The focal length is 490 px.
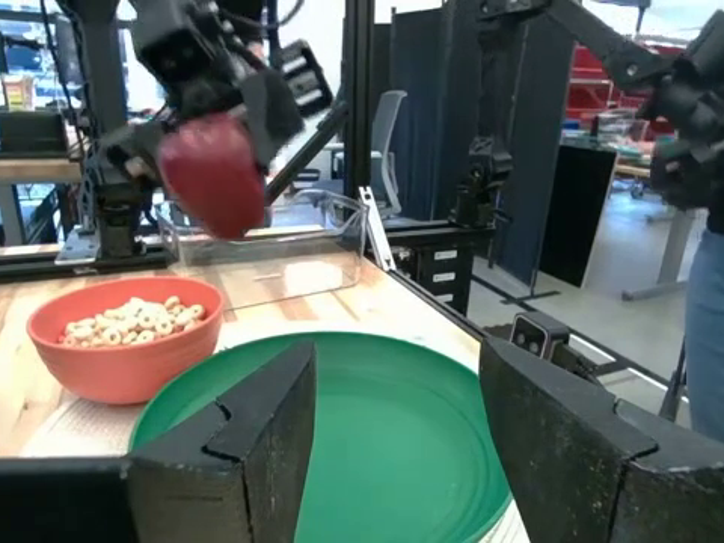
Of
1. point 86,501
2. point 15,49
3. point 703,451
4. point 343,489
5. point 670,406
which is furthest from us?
point 15,49

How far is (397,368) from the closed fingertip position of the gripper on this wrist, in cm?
32.4

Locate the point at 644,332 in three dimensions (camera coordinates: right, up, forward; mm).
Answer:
(1454, -315, 2523)

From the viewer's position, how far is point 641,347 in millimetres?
2361

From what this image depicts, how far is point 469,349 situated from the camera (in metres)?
0.518

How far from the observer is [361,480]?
32.0 cm

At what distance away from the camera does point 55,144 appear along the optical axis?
189.2 centimetres

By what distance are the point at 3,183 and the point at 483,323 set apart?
7.100 feet

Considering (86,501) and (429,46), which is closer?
(86,501)

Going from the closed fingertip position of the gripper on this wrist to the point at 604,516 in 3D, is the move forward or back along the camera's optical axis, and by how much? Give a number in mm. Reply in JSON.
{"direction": "back", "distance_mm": 47}

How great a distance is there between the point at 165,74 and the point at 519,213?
118.25 inches

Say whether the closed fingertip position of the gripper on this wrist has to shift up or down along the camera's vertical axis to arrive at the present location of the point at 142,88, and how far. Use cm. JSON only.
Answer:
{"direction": "up", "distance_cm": 26.3}

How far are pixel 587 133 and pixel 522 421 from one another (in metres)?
3.768

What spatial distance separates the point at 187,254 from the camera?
1.928 ft

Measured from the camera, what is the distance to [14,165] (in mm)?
1713

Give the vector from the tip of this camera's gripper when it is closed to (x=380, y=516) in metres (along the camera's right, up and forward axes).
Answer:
(0.003, -0.127, 0.182)

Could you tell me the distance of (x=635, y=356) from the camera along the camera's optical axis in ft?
7.469

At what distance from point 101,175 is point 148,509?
71.0 cm

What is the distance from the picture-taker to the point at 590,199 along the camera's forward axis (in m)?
3.008

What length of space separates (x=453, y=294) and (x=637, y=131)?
9.791ft

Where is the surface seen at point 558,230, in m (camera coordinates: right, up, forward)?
(1.267, 0.267, 3.173)

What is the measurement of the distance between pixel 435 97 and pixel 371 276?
314.7 centimetres

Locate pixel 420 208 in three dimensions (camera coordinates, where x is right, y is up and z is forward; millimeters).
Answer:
(453, 492, 3872)

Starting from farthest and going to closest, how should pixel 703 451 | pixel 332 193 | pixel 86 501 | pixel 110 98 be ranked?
1. pixel 332 193
2. pixel 110 98
3. pixel 703 451
4. pixel 86 501

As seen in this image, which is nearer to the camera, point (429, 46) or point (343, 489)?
point (343, 489)

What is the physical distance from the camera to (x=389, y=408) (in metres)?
0.395

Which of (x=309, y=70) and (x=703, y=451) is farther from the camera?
(x=309, y=70)
